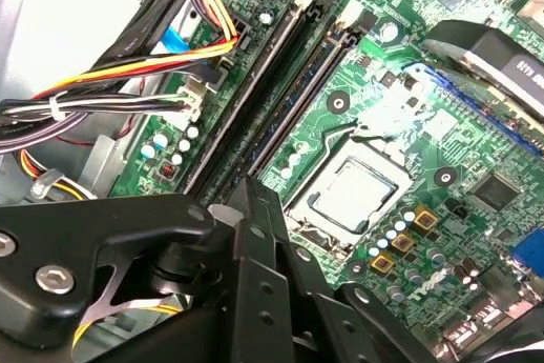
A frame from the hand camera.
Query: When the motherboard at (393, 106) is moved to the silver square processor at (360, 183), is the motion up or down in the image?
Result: down
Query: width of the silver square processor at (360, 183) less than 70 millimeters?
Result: yes
